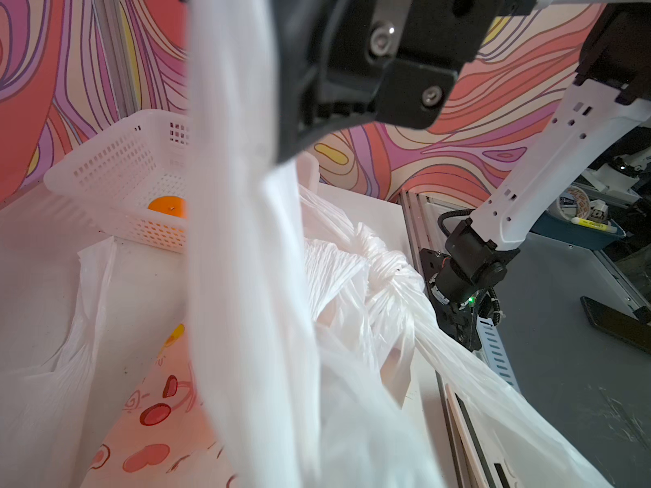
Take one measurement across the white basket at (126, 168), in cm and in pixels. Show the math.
Physical size ≈ 18.5 cm
Opposite edges: (114, 235), (117, 122)
Size in pixels = sqrt((117 - 114)^2 + (235 - 122)^2) = 113 px
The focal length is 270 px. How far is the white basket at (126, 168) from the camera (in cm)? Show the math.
Depth = focal length * physical size / size in pixels = 270 * 18.5 / 113 = 44.2 cm
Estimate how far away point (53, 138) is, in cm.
52.6
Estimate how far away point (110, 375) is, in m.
0.306
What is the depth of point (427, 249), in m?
0.569
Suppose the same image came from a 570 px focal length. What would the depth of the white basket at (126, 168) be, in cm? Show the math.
Depth = focal length * physical size / size in pixels = 570 * 18.5 / 113 = 93.3 cm
